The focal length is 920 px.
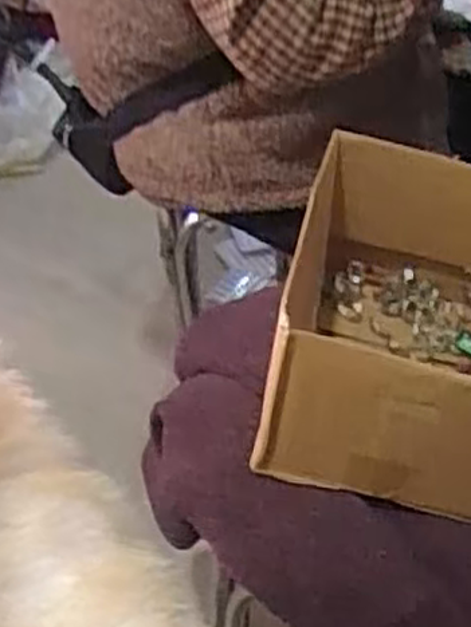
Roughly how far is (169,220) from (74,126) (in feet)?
0.52

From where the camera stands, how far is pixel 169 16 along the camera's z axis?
3.008ft

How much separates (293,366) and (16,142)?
137.6 cm

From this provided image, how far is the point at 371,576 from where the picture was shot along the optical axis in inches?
26.34

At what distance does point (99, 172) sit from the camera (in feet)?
3.65

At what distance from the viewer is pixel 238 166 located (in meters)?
0.96

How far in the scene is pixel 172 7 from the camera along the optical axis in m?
0.91

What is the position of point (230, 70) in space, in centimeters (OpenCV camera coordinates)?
(-0.2, -21.7, 89.2)

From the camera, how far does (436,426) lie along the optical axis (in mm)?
619

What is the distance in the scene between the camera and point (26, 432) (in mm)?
354

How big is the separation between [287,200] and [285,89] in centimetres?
11.3

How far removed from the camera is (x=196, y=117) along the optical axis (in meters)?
0.97

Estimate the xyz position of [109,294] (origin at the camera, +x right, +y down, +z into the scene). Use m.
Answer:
(-0.214, -0.027, 1.643)

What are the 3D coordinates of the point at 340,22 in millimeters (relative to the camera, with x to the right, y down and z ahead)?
(92, -245, 835)

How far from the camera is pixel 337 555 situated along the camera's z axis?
2.215 feet

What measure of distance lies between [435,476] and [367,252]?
0.28 m
